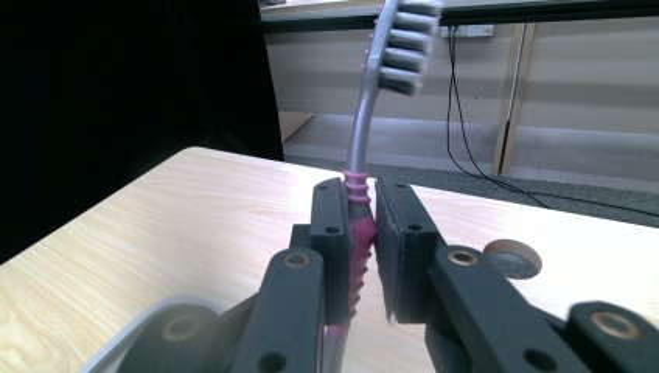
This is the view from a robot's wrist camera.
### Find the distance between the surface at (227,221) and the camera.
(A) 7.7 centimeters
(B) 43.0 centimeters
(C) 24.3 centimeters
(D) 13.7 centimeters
B

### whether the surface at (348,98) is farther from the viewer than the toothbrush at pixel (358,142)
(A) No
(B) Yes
B

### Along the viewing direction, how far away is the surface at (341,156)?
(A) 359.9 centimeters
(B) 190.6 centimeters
B

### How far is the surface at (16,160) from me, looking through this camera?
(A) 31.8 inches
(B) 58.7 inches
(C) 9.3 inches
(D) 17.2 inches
A

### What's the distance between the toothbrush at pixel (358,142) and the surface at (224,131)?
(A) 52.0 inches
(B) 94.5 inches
A

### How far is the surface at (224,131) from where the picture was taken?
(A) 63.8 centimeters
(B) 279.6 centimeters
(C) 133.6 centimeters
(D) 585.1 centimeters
C

